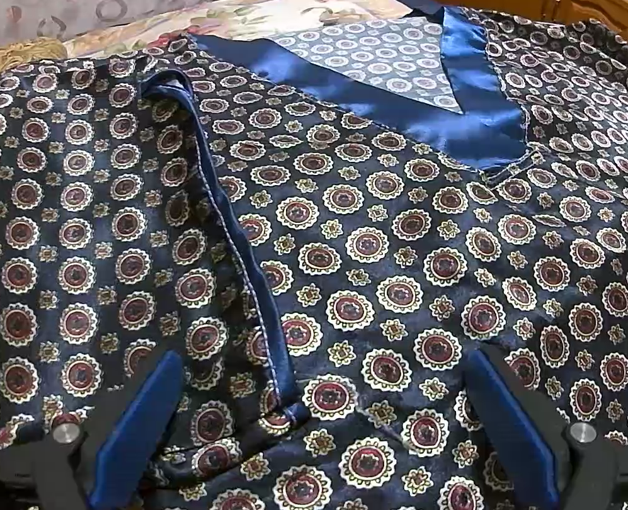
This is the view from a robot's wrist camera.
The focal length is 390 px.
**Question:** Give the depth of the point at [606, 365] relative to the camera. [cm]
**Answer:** 10

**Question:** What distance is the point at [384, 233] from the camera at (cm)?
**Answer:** 14

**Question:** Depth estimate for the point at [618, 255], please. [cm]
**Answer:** 12

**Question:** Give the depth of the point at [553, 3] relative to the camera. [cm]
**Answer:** 98

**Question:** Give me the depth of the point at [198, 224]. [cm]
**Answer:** 14

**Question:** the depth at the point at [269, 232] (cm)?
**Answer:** 14

